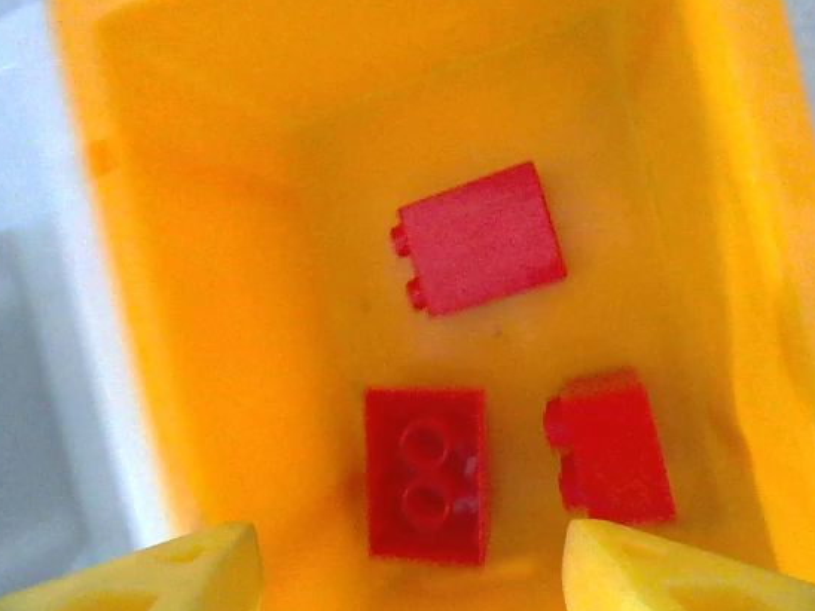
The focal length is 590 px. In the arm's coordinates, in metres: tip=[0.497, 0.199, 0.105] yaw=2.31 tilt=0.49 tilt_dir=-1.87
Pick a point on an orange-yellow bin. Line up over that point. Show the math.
Orange-yellow bin: at (186, 301)
Spot straight below the gripper: (472, 455)
Offset right in the picture: about -0.051 m
Offset up in the picture: about 0.041 m
Picture right, in the arm's axes = (cos(yaw), sin(yaw)) = (cos(2.31), sin(2.31)) = (-0.674, 0.739)
Picture up, in the arm's axes = (-sin(yaw), cos(yaw)) = (-0.739, -0.674)
Move = offset right * picture right + offset up * picture up = -0.051 * (-0.674, 0.739) + 0.041 * (-0.739, -0.674) = (0.004, -0.065) m
New position = tip + move = (0.497, 0.199) + (0.004, -0.065) = (0.501, 0.134) m
Distance to move = sqrt(0.004^2 + (-0.065)^2) = 0.065 m
Lined up already (within 0.02 m)? 0.065 >= 0.02, so no
